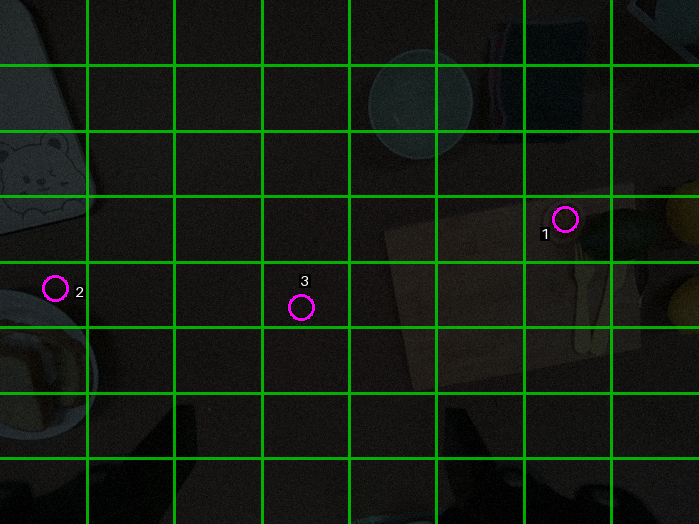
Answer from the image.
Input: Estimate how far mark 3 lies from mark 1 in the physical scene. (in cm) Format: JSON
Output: {"estimate_cm": 36.8}
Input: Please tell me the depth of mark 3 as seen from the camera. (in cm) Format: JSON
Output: {"estimate_cm": 59.0}
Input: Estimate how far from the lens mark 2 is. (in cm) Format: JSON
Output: {"estimate_cm": 58.5}
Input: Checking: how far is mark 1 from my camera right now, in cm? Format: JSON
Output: {"estimate_cm": 54.5}
